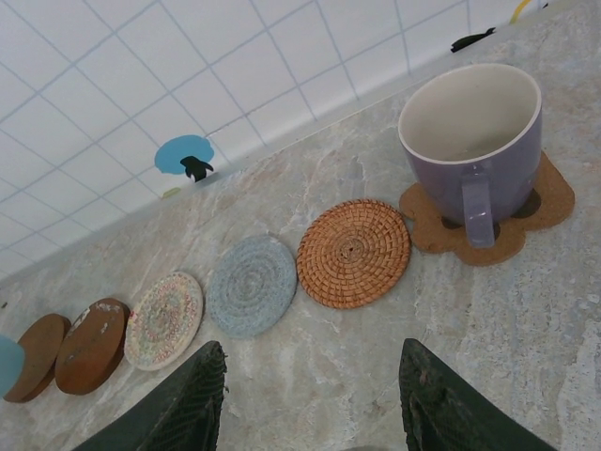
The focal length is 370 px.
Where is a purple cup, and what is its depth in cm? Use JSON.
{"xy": [470, 126], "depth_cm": 28.9}
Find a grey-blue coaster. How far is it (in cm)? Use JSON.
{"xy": [251, 290], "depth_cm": 35.7}
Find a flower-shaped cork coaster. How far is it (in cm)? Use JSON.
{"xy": [549, 204], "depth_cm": 26.6}
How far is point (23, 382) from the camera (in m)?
0.444
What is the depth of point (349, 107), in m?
0.463
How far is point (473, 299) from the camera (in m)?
0.263
